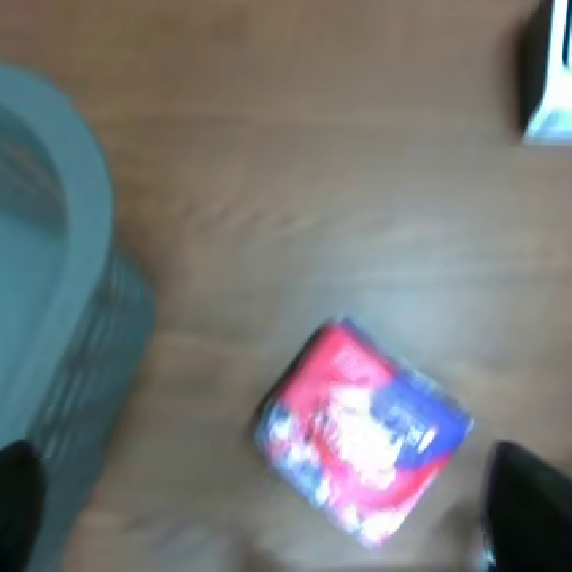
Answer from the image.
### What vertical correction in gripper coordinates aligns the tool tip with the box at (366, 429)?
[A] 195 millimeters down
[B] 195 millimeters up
A

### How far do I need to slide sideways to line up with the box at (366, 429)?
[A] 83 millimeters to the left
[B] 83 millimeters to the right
B

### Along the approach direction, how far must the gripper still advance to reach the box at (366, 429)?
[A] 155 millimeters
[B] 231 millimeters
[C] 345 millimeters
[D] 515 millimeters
B

